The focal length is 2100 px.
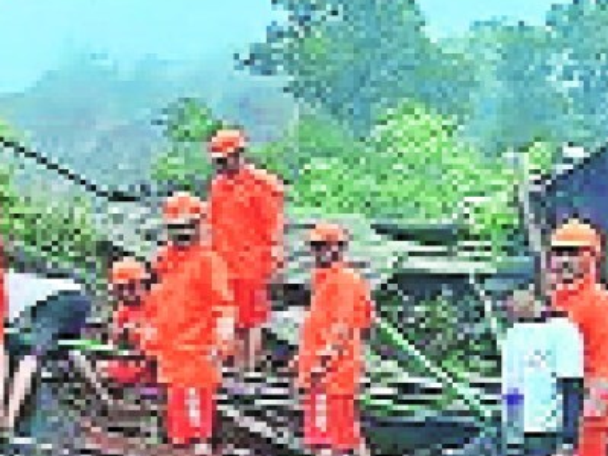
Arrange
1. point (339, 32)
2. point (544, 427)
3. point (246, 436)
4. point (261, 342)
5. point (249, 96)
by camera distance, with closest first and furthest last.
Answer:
1. point (544, 427)
2. point (246, 436)
3. point (261, 342)
4. point (339, 32)
5. point (249, 96)

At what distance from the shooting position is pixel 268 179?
13.4 meters

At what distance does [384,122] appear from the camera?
31.2 m

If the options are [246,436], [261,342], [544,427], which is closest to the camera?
[544,427]

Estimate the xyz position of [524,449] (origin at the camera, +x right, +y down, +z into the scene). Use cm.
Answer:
(111, 111, 1057)

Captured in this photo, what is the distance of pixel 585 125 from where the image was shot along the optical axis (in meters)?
33.8

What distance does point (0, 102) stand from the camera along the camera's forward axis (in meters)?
60.2

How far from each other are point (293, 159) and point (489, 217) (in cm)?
917

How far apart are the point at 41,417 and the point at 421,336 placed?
649 centimetres

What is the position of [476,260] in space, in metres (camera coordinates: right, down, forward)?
(1.54, 0.29, 18.98)

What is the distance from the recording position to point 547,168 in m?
20.5

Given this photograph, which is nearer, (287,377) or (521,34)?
(287,377)

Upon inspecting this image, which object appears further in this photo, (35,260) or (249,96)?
(249,96)

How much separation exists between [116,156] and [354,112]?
58.2 feet

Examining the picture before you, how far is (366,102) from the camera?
32.5 m

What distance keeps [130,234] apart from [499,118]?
56.6 ft

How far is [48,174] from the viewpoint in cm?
2702

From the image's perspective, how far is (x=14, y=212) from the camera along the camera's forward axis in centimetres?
1776

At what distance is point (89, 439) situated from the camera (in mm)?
11465

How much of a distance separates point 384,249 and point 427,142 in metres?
9.28

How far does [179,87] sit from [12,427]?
47.9 m

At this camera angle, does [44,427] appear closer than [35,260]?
Yes

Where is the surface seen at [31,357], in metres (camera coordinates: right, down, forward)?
(-1.58, 0.75, 12.05)
